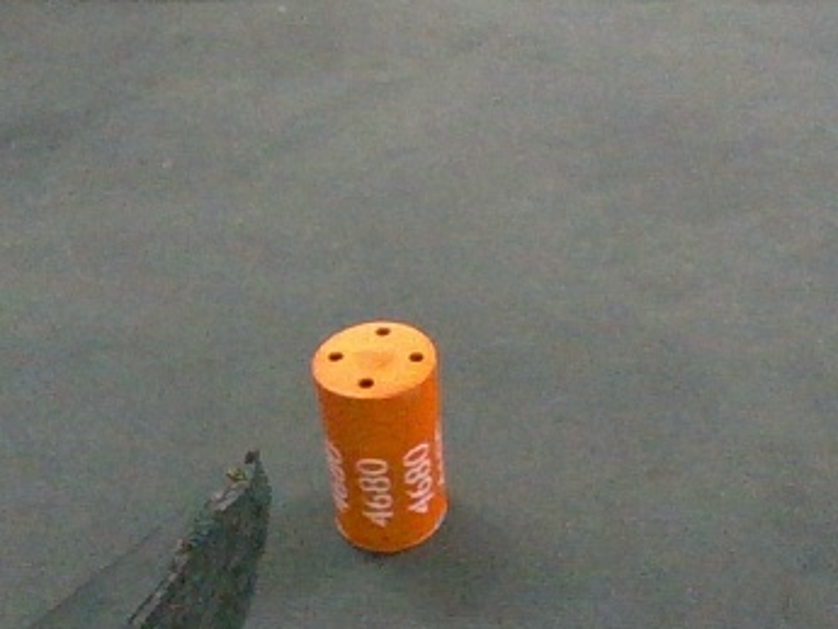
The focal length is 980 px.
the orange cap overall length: 9 centimetres
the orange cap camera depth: 35 centimetres
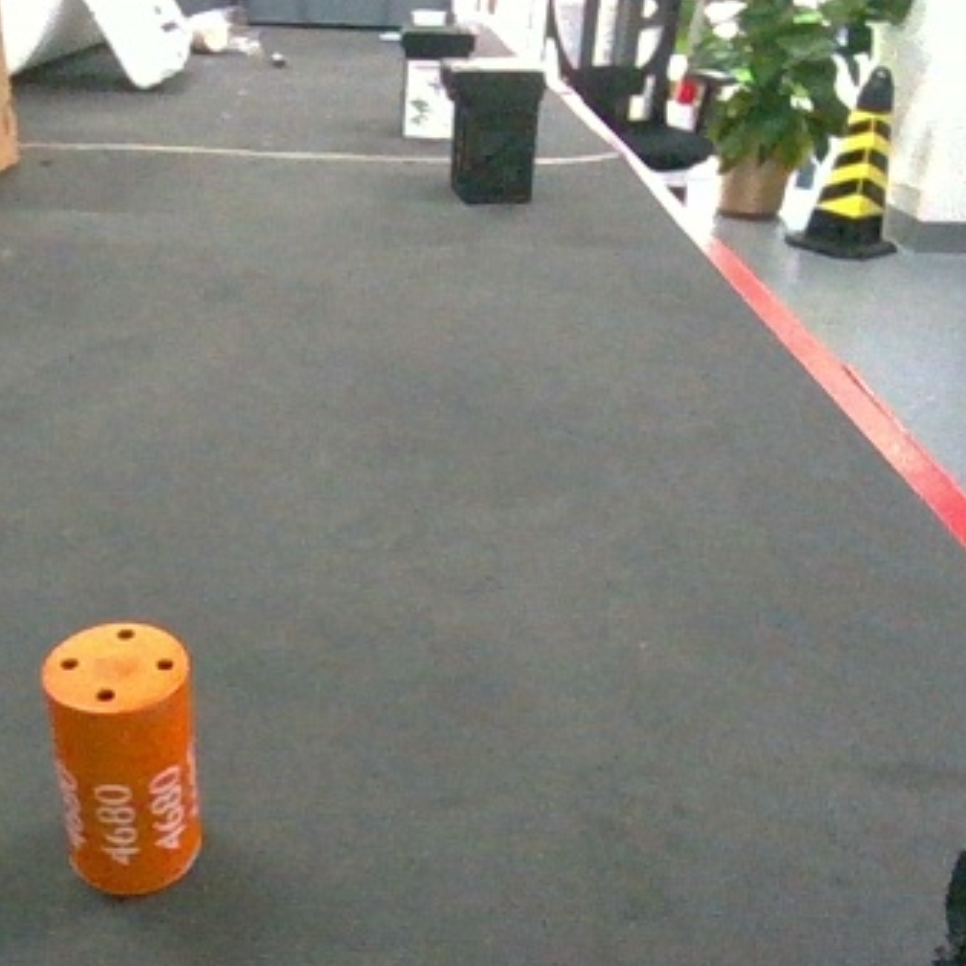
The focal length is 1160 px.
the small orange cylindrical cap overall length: 9 centimetres
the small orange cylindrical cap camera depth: 35 centimetres
